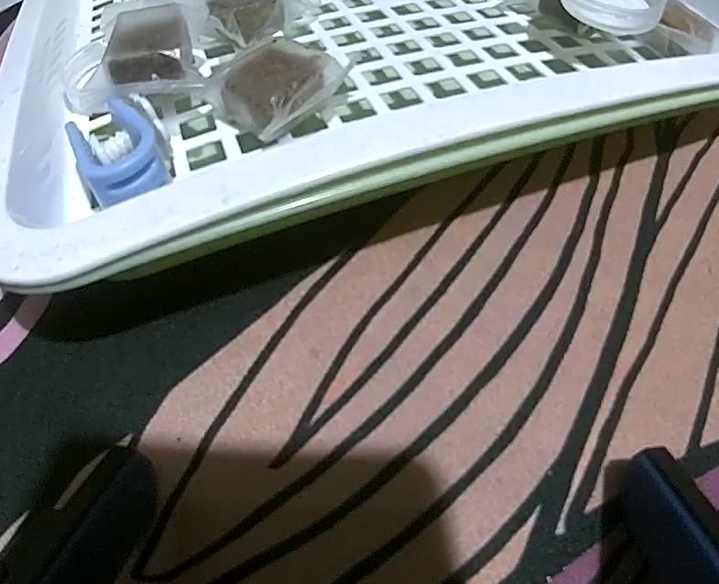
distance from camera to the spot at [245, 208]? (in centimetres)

11 centimetres

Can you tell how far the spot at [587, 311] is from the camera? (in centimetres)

14 centimetres

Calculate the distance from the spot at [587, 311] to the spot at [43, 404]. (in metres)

0.14 metres

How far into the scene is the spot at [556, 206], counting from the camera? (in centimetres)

16 centimetres

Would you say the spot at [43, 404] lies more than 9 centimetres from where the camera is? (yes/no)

Yes

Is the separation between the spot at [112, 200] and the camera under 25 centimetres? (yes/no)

Yes

